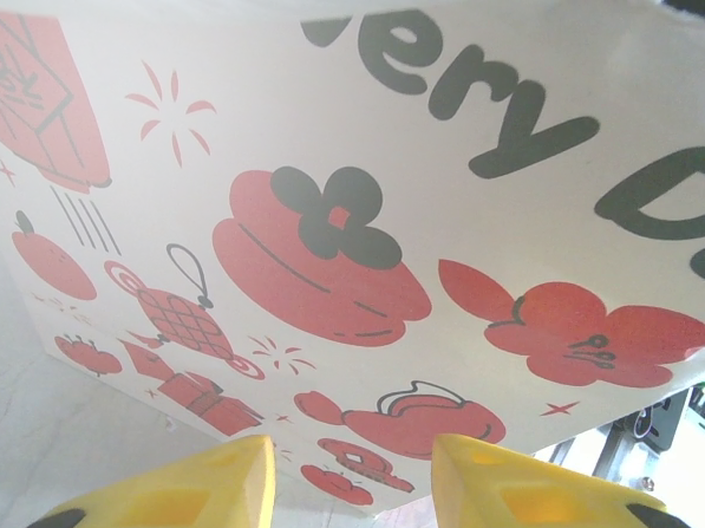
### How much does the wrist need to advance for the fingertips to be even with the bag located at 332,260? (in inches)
About 1.4 inches.

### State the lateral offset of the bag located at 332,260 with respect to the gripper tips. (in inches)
Left: 0.2 inches.

